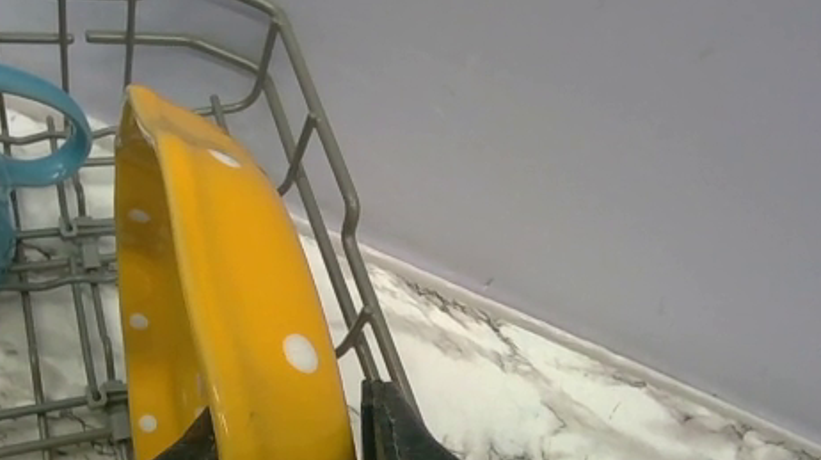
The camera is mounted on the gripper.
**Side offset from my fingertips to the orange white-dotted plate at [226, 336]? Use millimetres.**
12 mm to the left

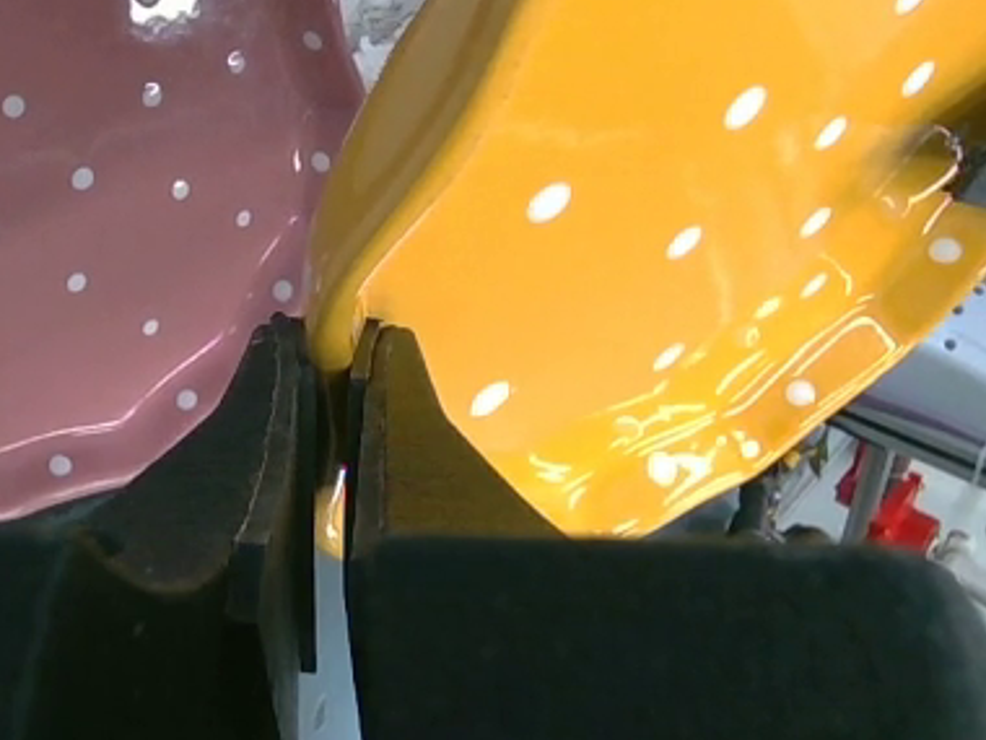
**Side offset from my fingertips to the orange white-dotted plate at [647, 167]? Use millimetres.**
51 mm to the right

